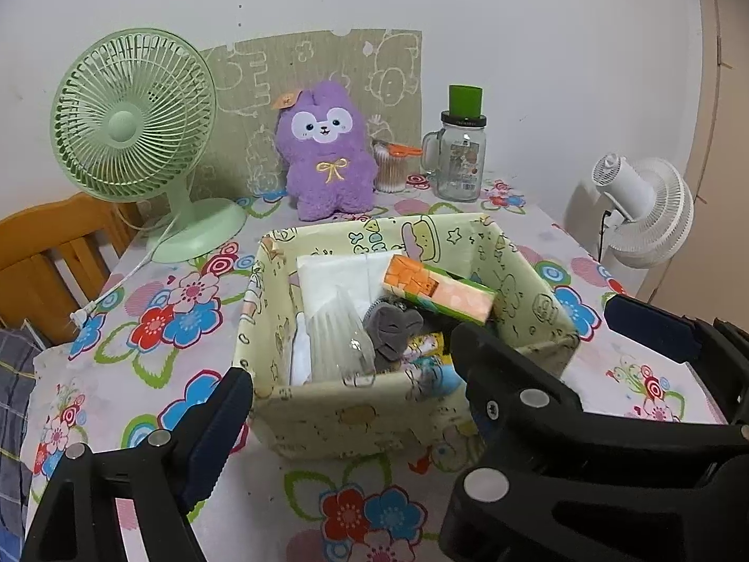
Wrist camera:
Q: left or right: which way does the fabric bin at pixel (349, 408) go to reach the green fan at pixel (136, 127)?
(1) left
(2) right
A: 1
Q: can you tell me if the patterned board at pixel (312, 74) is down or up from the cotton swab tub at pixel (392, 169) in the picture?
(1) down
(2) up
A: 2
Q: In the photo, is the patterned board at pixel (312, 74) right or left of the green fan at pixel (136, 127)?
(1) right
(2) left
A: 1
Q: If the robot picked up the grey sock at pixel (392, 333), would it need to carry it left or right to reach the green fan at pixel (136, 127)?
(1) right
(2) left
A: 2
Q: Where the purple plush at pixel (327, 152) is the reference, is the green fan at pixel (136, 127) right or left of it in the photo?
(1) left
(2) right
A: 1
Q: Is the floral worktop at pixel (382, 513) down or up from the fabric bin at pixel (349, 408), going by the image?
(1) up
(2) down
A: 2
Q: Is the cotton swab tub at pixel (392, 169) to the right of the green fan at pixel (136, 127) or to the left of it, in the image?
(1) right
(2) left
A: 1
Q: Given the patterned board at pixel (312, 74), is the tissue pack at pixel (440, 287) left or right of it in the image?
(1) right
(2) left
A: 1
